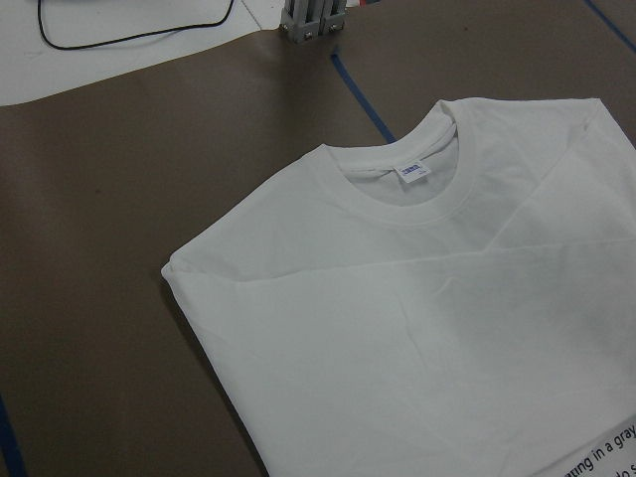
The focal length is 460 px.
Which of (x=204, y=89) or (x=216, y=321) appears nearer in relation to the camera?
(x=216, y=321)

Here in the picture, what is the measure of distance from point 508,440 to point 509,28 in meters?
0.489

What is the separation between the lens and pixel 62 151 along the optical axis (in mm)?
411

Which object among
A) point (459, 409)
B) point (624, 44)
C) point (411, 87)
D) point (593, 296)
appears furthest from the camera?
point (624, 44)

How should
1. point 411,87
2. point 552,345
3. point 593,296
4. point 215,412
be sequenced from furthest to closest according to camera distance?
1. point 411,87
2. point 593,296
3. point 552,345
4. point 215,412

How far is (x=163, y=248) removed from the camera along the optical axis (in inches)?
15.33

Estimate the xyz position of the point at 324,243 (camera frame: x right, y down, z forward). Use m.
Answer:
(0.005, 0.002, 0.414)

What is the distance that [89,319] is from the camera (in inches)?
14.00

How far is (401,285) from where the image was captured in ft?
1.339

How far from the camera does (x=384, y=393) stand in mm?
366

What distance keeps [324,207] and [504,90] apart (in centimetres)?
27.5

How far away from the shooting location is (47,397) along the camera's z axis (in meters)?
0.328

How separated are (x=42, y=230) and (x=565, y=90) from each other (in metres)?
0.576

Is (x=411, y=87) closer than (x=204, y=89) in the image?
No

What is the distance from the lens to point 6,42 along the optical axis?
0.579m

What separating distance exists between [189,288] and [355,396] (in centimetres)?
15.8

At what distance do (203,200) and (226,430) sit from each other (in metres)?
0.194

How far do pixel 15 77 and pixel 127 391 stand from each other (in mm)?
445

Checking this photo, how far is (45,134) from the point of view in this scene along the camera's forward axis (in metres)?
0.415

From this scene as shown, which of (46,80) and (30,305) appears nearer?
(30,305)

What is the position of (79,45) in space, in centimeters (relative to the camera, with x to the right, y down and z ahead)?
(-30.9, -25.3, 59.5)

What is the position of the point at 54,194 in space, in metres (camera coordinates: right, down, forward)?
(-0.225, -0.040, 0.393)

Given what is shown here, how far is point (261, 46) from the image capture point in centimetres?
50.1
